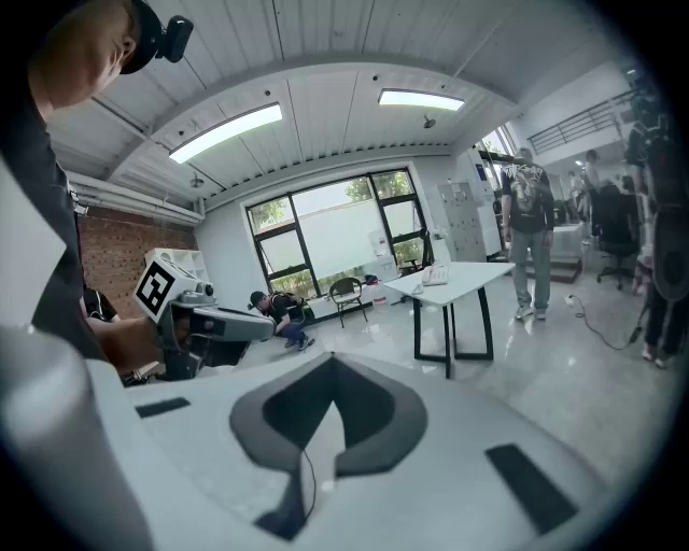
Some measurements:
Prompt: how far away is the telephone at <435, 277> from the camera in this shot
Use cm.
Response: 95.4 centimeters.

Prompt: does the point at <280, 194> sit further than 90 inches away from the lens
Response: Yes.

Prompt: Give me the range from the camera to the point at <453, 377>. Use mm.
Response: 933 millimeters.

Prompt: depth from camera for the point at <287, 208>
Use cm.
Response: 302.7 centimeters.

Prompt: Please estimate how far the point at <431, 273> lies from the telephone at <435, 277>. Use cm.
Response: 5.5 centimeters.

